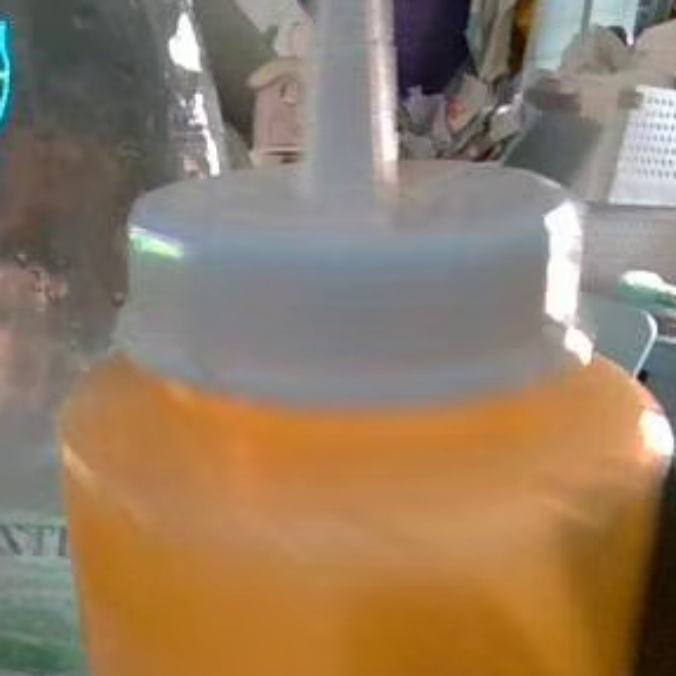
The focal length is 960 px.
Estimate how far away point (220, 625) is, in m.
0.068
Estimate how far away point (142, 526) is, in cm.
6.9
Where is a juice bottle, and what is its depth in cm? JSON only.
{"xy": [359, 479], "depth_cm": 6.7}
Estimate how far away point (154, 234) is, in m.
0.071
